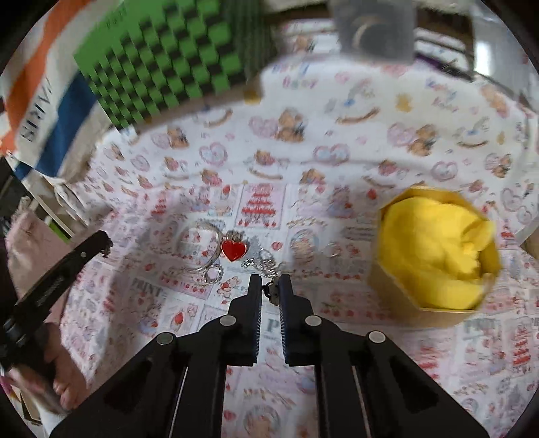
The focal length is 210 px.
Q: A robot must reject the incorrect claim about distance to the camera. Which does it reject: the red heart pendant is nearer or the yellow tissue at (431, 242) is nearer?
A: the red heart pendant is nearer
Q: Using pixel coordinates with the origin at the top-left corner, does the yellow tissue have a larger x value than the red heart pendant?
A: yes
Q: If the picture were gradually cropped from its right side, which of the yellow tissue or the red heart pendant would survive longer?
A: the red heart pendant
